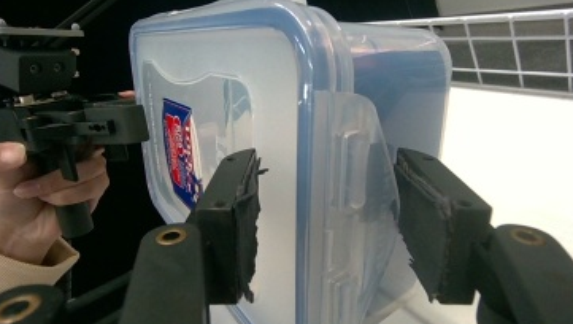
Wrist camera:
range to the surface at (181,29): 17.6 cm
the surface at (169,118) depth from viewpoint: 22.1 cm
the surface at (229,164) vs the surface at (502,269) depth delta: 3.3 cm
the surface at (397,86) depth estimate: 10.0 cm
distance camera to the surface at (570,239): 31.0 cm
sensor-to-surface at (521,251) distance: 6.0 cm
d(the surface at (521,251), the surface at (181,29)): 17.2 cm
